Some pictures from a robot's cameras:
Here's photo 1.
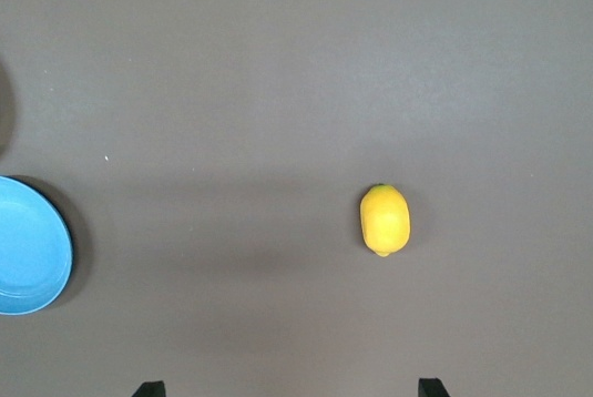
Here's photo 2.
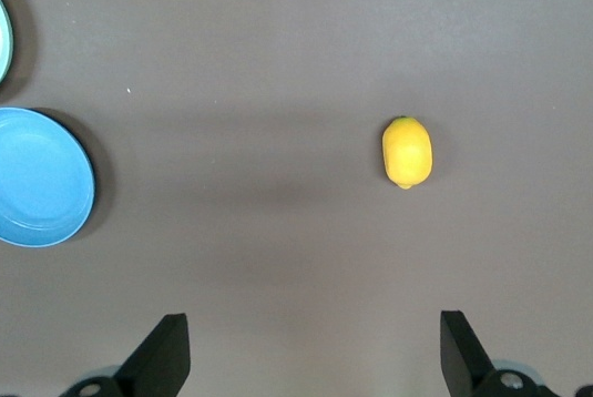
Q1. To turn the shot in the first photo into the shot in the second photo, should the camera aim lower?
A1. yes

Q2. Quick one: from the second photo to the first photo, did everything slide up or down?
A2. down

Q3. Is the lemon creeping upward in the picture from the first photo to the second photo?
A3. yes

